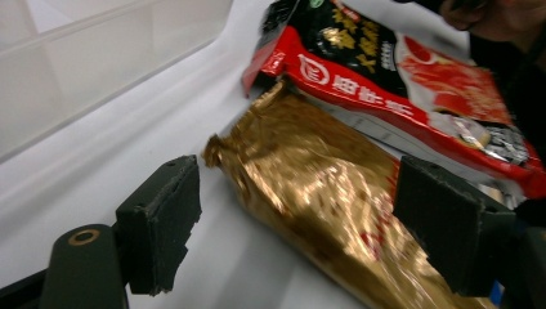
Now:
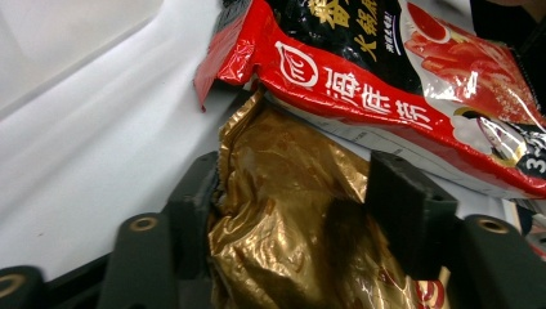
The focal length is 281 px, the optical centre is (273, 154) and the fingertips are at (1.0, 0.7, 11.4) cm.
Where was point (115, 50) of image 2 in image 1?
[192, 56]
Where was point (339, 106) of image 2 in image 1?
[342, 96]
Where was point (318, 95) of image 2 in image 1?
[327, 89]
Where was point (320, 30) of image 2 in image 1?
[331, 49]
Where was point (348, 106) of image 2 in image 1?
[349, 98]
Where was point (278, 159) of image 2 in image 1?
[290, 124]
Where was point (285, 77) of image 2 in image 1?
[304, 76]
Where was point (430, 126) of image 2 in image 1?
[410, 116]
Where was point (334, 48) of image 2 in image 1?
[341, 61]
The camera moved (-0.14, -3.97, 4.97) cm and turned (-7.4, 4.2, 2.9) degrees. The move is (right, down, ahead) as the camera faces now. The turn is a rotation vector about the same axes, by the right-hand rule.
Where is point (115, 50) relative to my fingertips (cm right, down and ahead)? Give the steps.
Match in image 1: (192, 56)
Lens distortion: small
Corrected for the turn = (192, 56) rotated by (7.4, -4.2, -2.9) degrees = (158, 15)
Disparity in x = 158 - 115 = 43 px
Pixels from centre = 158 - 273 = -115 px
Depth = (focal length * move right - pixels from centre * move ahead) / disparity = (281 * (-0.14) - (-115) * 4.97) / 43 = (-39.34 - (-571.55)) / 43 = 532.21 / 43 = 12.4 cm
Right of the camera = (x - centre x) * depth / focal length = (115 - 273) * 12.4 / 281 = -7.0 cm
Down from the camera = (y - centre y) * depth / focal length = (50 - 154) * 12.4 / 281 = -4.6 cm
From the fingertips = (right, down, depth) - fingertips = (-7.0, -4.6, 12.4) - (1.0, 0.7, 11.4) = (-8.0, -5.3, 1.0) cm
Is that point where the fingertips would close? no
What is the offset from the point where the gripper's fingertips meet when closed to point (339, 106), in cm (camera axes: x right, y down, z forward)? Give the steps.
Match in image 1: (342, 96)
Lens distortion: small
Corrected for the turn = (342, 96) rotated by (7.4, -4.2, -2.9) degrees = (319, 55)
Disparity in y = 55 - 106 = -51 px
Pixels from centre = 55 - 154 = -99 px
Depth = (focal length * move down - pixels from centre * move ahead) / disparity = (281 * (-3.97) - (-99) * 4.97) / (-51) = (-1115.57 - (-492.03)) / (-51) = -623.54 / (-51) = 12.2 cm
Right of the camera = (x - centre x) * depth / focal length = (339 - 273) * 12.2 / 281 = 2.9 cm
Down from the camera = (y - centre y) * depth / focal length = (106 - 154) * 12.2 / 281 = -2.1 cm
From the fingertips = (right, down, depth) - fingertips = (2.9, -2.1, 12.2) - (1.0, 0.7, 11.4) = (1.9, -2.8, 0.8) cm
Is that point where the fingertips would close? no
